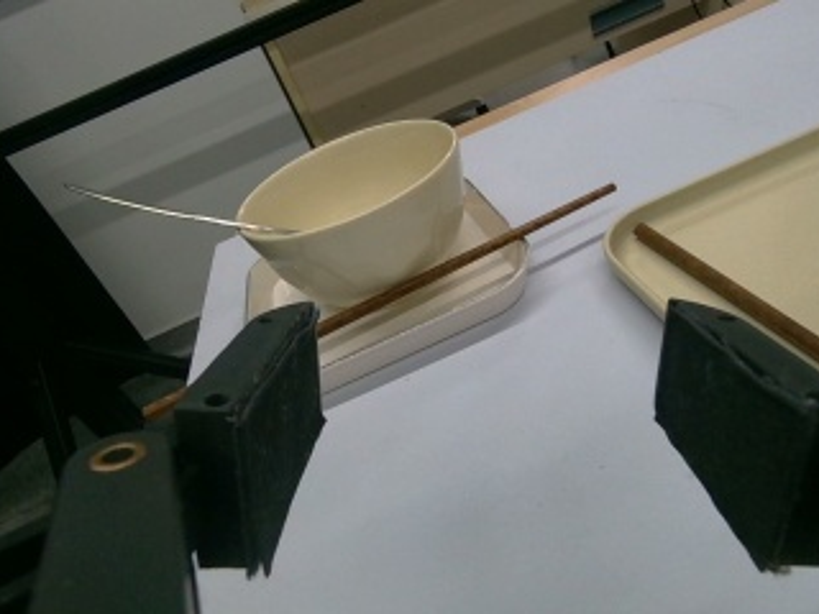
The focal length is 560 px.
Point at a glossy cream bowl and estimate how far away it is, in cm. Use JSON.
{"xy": [374, 213], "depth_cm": 23.9}
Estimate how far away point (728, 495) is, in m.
0.084
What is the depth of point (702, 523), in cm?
16.0
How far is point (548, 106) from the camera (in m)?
0.455
